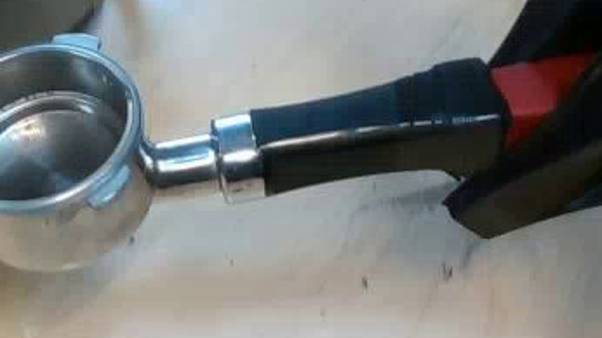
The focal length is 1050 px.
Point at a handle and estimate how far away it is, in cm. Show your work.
Pixel: (439, 119)
Opposite edges: (263, 162), (506, 108)
Apparent size = √((506 - 263)² + (162 - 108)²) = 249 px
True size ≈ 6.9 cm
Depth = focal length · true size / apparent size = 1050 · 6.9 / 249 = 29.1 cm
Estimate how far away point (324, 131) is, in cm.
29.9
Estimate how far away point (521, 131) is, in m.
0.301
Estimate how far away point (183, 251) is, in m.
0.382
